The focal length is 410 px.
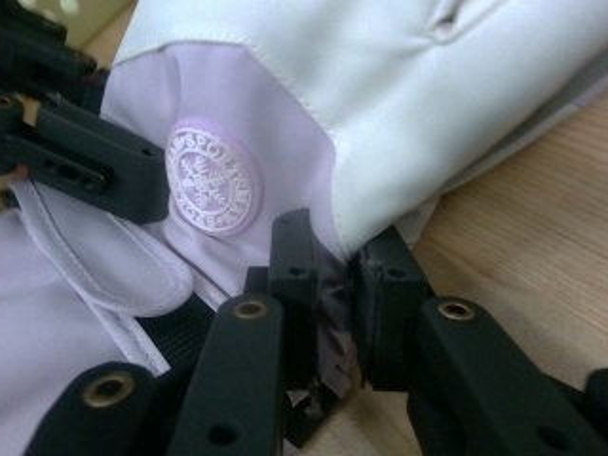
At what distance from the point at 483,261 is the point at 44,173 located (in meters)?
0.12

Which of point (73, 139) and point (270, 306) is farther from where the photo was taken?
point (73, 139)

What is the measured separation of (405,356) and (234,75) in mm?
67

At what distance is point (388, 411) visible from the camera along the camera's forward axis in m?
0.11

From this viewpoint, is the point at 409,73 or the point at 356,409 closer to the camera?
the point at 409,73

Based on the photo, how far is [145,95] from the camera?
10.5cm

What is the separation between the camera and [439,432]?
0.07 metres

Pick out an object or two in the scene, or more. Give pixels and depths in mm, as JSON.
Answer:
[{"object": "round embossed logo", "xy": [213, 179], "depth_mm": 96}]

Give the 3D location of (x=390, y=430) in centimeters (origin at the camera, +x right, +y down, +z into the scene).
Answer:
(2.2, 5.3, 10.8)

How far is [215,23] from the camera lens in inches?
3.43

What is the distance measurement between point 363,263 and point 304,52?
4.4 cm

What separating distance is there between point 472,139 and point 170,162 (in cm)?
6.8

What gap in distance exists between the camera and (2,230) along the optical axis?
177 millimetres

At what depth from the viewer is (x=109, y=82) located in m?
0.11

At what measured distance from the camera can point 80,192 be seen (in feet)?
0.32

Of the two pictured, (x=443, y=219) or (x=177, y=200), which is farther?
(x=443, y=219)

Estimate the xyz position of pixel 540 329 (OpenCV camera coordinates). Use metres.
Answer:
(0.061, 0.026, 0.109)

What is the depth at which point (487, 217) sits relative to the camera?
126mm
